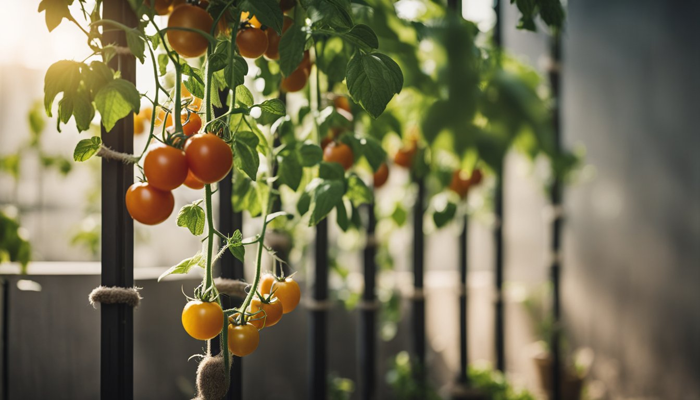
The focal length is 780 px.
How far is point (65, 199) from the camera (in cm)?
168.3
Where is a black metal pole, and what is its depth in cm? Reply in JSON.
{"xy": [419, 284], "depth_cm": 135.9}
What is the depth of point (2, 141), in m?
1.575
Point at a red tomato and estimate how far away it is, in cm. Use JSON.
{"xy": [209, 157], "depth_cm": 58.2}
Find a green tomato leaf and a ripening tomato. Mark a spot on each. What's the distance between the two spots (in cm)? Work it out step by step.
Green tomato leaf: at (373, 81), depth ≈ 63.7 cm
Ripening tomato: at (189, 37), depth ≈ 63.4 cm
Gap in the image plane ≈ 15.4 cm
Depth gap = 63.7 - 63.4 = 0.3 cm
Straight-line distance = sqrt(gap in the image plane^2 + depth gap^2) = sqrt(15.4^2 + 0.3^2) = 15.4 cm
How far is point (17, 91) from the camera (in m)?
1.594
